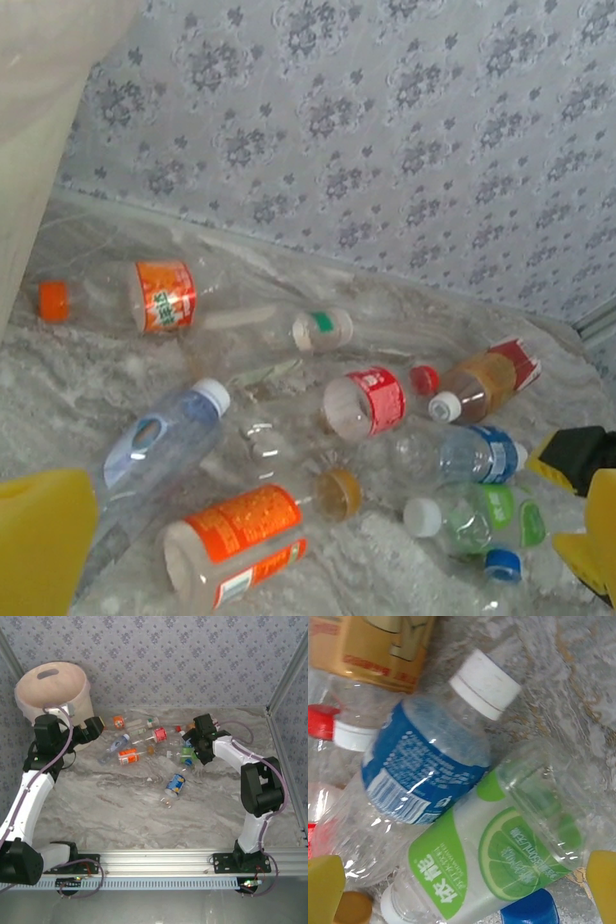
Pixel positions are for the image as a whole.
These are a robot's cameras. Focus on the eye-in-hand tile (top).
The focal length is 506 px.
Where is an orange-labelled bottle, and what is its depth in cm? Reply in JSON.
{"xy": [230, 539], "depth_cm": 31.2}
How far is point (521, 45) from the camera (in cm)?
45.2
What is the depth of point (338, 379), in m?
0.468
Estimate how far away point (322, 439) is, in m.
0.470
